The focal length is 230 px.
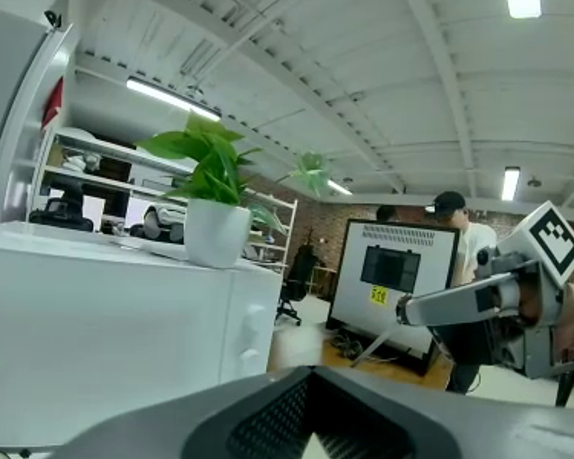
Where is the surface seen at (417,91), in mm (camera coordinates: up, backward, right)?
(1550, -2147, 1371)

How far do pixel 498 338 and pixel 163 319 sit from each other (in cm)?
37.7

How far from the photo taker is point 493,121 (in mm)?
2049

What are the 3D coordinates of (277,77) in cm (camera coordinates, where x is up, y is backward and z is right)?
(163.5, -229.8, -11.4)

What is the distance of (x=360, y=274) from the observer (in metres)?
0.822

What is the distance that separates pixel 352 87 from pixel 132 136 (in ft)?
12.313

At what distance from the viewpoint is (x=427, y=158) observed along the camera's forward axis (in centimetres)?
335.1

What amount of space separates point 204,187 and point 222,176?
0.105ft

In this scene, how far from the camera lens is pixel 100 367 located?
19.7 cm

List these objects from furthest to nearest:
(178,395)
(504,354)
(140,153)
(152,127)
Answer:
(152,127), (140,153), (178,395), (504,354)

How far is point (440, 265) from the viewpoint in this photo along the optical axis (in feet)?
2.058

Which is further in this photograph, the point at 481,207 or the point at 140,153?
the point at 481,207

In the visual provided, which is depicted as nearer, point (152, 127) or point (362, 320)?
point (362, 320)

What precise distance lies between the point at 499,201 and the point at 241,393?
5241mm

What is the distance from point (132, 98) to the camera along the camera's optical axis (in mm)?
2946

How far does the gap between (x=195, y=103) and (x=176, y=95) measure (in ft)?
0.774

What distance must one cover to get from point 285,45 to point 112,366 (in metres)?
2.701

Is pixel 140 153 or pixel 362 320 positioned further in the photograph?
pixel 140 153

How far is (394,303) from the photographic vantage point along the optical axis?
70.8 cm

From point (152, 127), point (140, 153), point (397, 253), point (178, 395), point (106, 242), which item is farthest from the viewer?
point (152, 127)

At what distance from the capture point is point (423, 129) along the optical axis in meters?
2.757

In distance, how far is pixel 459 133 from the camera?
7.460 feet

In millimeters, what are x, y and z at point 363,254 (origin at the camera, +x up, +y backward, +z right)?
(-92, -833, 287)
